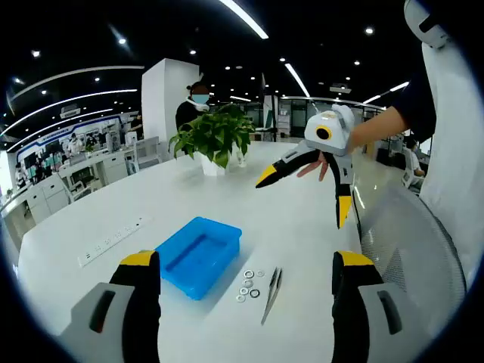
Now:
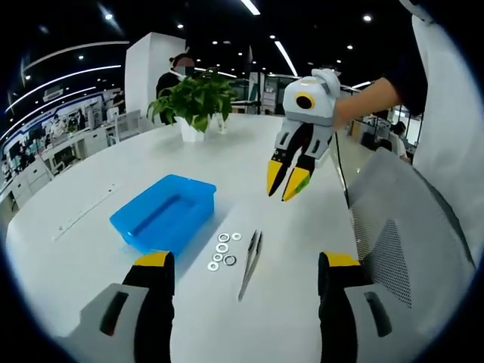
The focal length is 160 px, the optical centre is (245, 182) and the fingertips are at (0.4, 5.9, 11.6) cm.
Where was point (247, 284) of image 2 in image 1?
[269, 311]
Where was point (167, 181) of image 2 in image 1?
[196, 223]
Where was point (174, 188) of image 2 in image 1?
[202, 230]
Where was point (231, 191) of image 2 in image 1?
[254, 229]
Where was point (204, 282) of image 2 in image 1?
[232, 311]
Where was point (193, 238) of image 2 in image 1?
[222, 275]
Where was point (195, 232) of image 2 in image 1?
[223, 270]
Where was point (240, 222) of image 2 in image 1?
[262, 261]
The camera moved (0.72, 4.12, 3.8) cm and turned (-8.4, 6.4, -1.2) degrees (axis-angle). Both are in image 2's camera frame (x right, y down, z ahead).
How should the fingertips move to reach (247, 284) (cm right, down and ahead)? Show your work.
In image 1: (269, 311)
Lens distortion: too large to triangulate
Depth ≈ 17.6 cm
Right of the camera ≈ 0.3 cm
Down from the camera ≈ 13.2 cm
From the fingertips = (right, down, depth) - fingertips = (0.3, 13.2, 17.6) - (0.4, 5.9, 11.6) = (-0.1, 7.3, 6.0) cm
Between the fingers? no
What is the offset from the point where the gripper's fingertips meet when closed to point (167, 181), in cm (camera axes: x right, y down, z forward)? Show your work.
In image 1: (196, 223)
Lens distortion: too large to triangulate
Depth ≈ 30.6 cm
Right of the camera ≈ -16.2 cm
Down from the camera ≈ -0.1 cm
From the fingertips = (right, down, depth) - fingertips = (-16.2, -0.1, 30.6) - (0.4, 5.9, 11.6) = (-16.6, -6.0, 19.0) cm
Between the fingers? no
